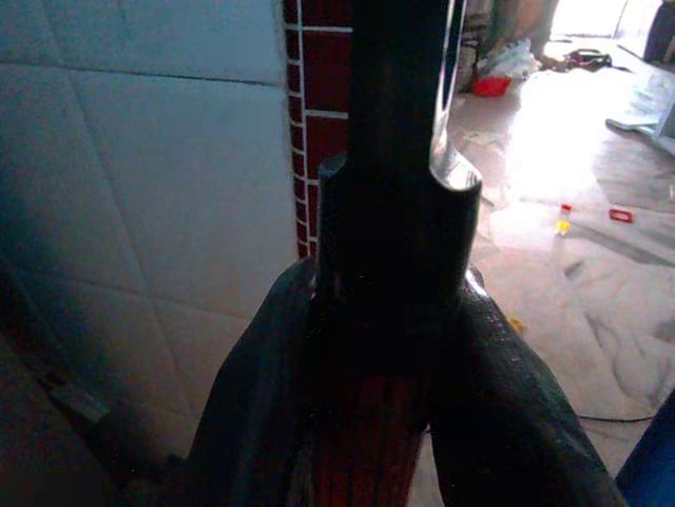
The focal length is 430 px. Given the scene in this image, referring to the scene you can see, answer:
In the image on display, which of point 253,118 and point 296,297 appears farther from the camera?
point 253,118

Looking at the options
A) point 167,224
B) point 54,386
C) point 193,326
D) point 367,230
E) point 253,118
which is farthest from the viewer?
point 54,386

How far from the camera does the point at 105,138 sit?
1.137 ft

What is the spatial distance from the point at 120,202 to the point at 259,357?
0.378 meters

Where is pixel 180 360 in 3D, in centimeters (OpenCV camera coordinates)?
(-19.1, 13.0, 51.3)

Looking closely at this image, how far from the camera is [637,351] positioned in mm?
1040

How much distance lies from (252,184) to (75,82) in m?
0.152

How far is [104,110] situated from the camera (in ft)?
1.079

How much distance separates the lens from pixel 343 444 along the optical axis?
0.261 feet

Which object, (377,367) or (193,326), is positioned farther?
(193,326)

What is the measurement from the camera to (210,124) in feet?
1.011

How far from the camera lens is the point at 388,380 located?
69 mm

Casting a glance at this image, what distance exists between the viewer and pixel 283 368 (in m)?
0.062

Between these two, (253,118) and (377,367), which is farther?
(253,118)

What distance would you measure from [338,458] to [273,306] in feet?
0.114

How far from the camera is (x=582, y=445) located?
5.5cm

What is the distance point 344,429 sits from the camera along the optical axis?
0.077m

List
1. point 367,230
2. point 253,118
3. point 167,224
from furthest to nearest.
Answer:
point 167,224 > point 253,118 > point 367,230

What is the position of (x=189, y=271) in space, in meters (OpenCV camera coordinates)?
(-0.145, 0.019, 0.414)

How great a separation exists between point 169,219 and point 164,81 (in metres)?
0.125

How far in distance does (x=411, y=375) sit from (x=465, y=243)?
0.074 ft

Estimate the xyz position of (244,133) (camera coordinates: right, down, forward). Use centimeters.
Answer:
(-6.8, -8.4, 30.5)

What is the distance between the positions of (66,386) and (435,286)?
741mm
